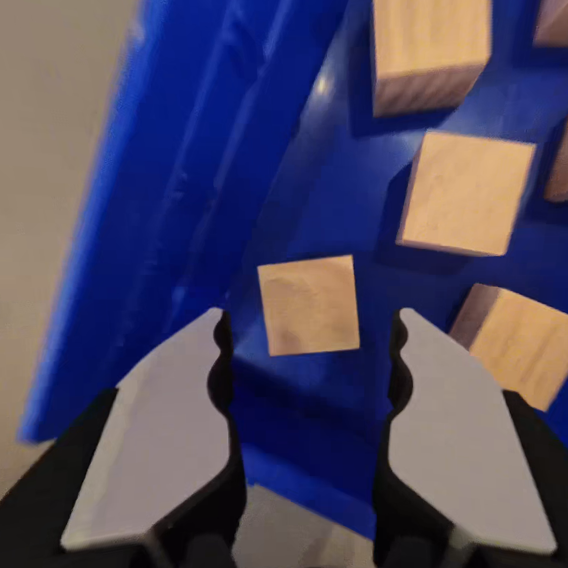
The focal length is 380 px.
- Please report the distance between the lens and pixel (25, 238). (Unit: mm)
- About 228 millimeters.
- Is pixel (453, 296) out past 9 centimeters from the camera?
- Yes.
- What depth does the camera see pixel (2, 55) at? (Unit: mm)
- About 222 millimeters.
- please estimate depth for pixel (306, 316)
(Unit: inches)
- About 6.3 inches.
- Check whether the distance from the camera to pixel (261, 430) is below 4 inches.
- No.
